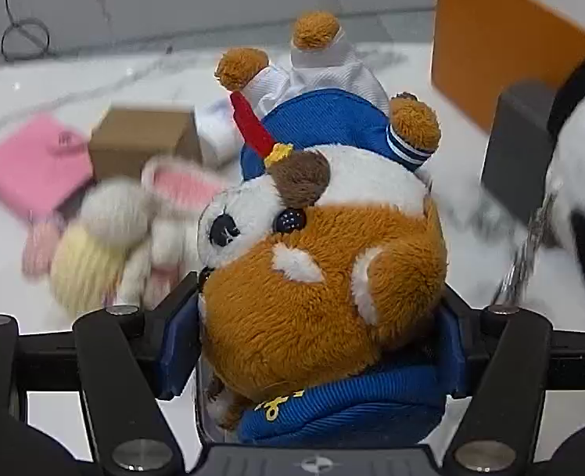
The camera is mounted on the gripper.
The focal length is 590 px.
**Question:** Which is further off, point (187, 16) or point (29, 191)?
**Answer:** point (187, 16)

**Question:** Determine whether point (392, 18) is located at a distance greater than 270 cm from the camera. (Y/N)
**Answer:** N

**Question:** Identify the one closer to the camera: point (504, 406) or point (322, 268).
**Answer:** point (504, 406)

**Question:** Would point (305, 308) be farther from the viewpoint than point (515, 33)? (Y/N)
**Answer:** N

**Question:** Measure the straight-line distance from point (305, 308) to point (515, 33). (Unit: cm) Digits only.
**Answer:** 29.9

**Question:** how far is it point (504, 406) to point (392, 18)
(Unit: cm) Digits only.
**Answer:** 151.1

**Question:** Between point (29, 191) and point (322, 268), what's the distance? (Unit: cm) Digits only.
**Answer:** 30.8

